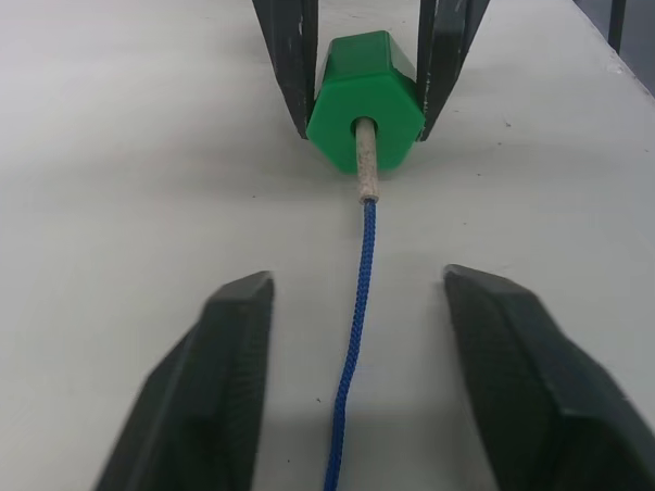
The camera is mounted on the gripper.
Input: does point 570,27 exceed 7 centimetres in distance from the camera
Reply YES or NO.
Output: YES
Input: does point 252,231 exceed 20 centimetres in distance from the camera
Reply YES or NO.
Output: NO
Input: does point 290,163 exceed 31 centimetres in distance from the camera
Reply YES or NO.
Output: NO
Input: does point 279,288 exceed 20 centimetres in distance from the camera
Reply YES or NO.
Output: NO
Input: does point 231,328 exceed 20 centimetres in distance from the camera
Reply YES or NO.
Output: NO
